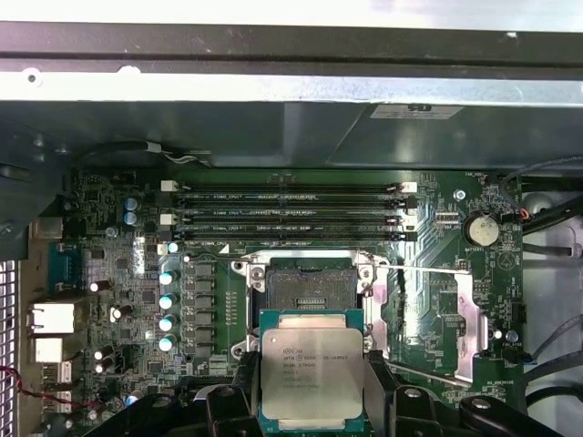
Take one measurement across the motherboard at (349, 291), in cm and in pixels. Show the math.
Actual size ≈ 28.7 cm
Endpoints: (67, 303), (521, 285)
Apparent size = √((521 − 67)² + (303 − 285)²) = 454 px
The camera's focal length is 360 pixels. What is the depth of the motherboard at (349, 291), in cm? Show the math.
Depth = focal length × actual size / apparent size = 360 × 28.7 / 454 = 22.8 cm
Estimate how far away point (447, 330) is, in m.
0.240
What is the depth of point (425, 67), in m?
0.088
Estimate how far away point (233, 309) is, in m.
0.235
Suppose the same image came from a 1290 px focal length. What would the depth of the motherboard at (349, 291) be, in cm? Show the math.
Depth = focal length × actual size / apparent size = 1290 × 28.7 / 454 = 81.5 cm
